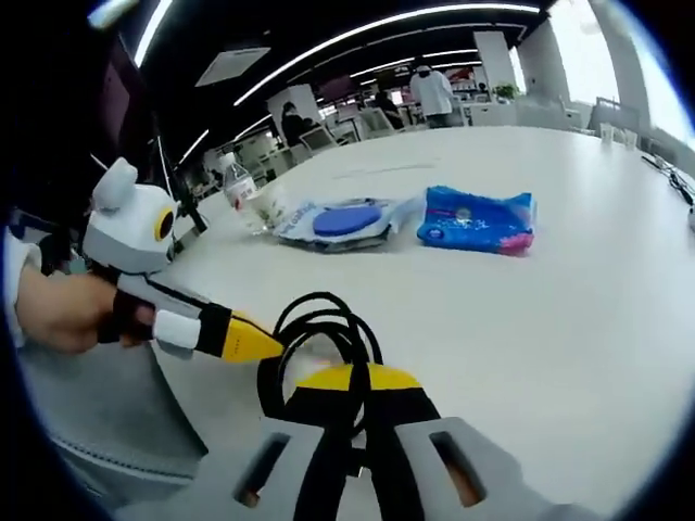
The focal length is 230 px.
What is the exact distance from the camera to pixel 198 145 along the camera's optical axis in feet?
14.41

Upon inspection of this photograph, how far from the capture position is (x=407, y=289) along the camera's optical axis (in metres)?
0.20

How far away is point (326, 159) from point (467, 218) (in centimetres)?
84.2

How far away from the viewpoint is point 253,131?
495.2 cm

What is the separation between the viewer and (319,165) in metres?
0.84

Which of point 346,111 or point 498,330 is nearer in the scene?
point 498,330

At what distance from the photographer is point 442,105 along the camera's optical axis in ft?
6.69

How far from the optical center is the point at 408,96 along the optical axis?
8.781 ft

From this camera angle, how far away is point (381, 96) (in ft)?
7.69

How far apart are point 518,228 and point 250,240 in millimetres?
454

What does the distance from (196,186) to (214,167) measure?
70.7 centimetres

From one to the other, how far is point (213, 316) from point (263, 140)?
6.32 meters

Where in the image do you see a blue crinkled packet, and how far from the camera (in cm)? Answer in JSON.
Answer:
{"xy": [478, 220], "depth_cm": 23.0}

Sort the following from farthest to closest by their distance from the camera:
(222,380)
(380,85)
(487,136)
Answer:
(380,85) > (487,136) > (222,380)

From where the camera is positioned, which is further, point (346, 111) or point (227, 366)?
point (346, 111)

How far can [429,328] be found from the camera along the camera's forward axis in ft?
0.53

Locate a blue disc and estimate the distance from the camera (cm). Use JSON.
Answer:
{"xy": [345, 223], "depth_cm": 31.3}

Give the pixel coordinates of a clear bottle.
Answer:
[241,187]

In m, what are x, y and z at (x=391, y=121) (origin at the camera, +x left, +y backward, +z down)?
(-0.408, -2.347, -1.729)

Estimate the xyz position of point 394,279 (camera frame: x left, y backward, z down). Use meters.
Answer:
(-0.035, -0.215, 0.015)
